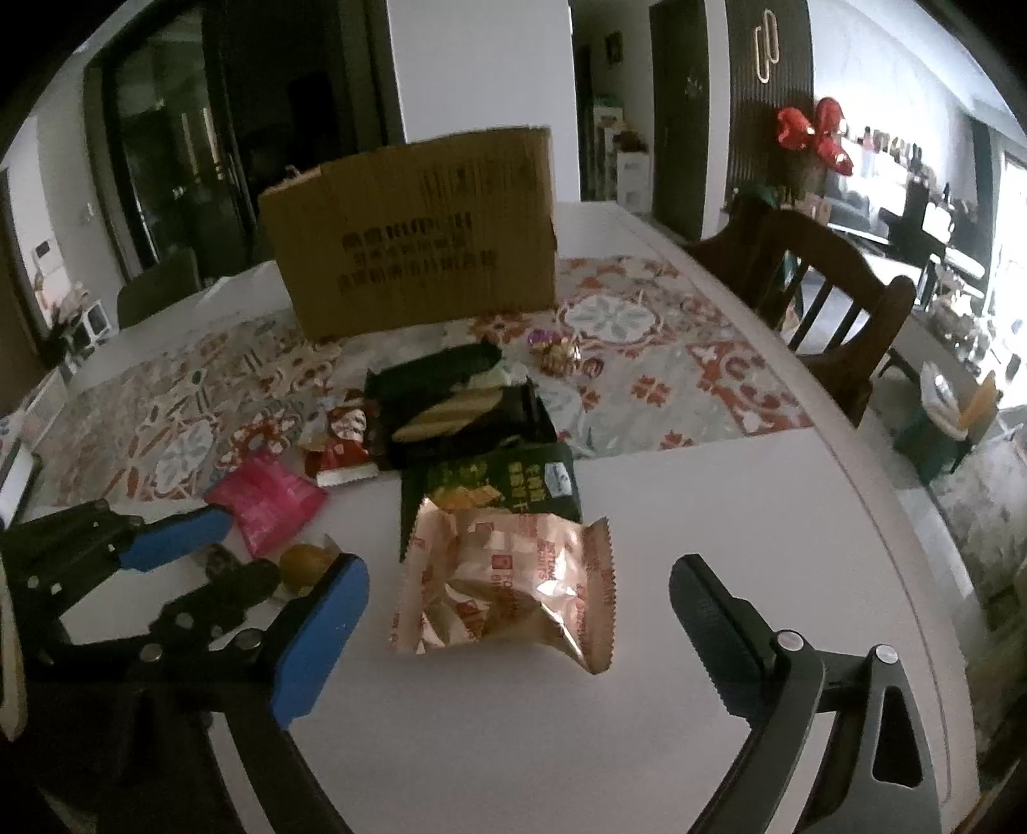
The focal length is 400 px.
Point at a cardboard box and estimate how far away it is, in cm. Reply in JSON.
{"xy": [440, 229], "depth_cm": 25.8}
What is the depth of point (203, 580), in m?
0.162
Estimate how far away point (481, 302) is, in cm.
31.1
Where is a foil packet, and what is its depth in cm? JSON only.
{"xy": [486, 575], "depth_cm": 12.6}
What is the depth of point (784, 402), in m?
0.225
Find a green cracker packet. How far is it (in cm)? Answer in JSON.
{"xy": [522, 479], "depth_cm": 18.5}
